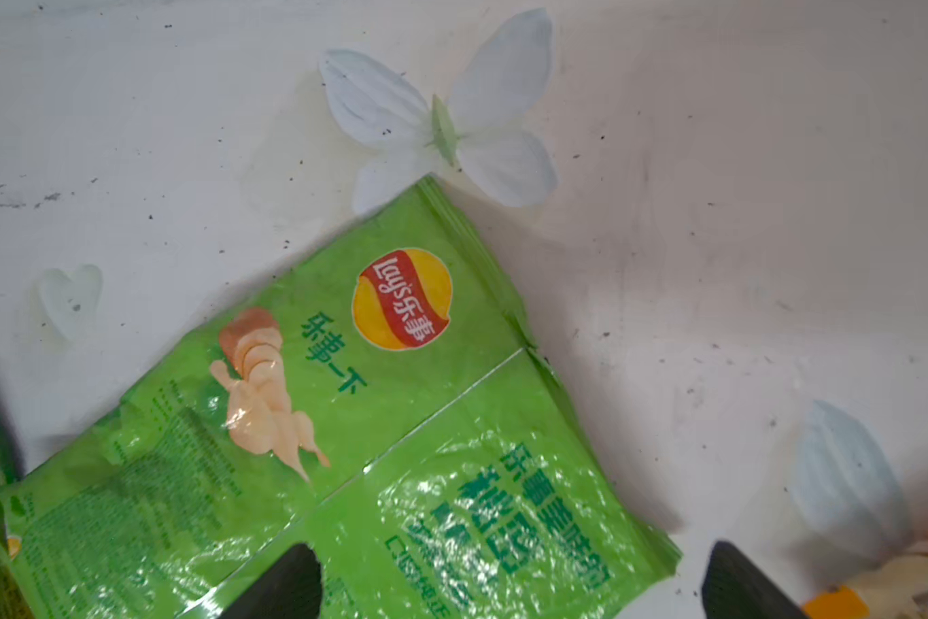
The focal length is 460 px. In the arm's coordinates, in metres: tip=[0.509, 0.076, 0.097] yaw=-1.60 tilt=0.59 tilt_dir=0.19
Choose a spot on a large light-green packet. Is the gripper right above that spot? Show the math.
Large light-green packet: at (364, 441)
Where the gripper would land: (531, 485)
Gap right in the picture ≈ -0.061 m
Gap up in the picture ≈ 0.013 m
Picture right, in the arm's axes = (cos(yaw), sin(yaw)) = (cos(-1.60), sin(-1.60)) = (-0.029, -1.000)
Picture up, in the arm's axes = (-sin(yaw), cos(yaw)) = (1.000, -0.029)
Move = gap right × picture right + gap up × picture up = -0.061 × (-0.029, -1.000) + 0.013 × (1.000, -0.029) = (0.015, 0.061) m
Target = tip + move = (0.509, 0.076) + (0.015, 0.061) = (0.524, 0.137) m
Distance to move = √(0.015² + 0.061²) = 0.063 m
Lined up (within 0.02 m)? 0.063 ≥ 0.02, so no
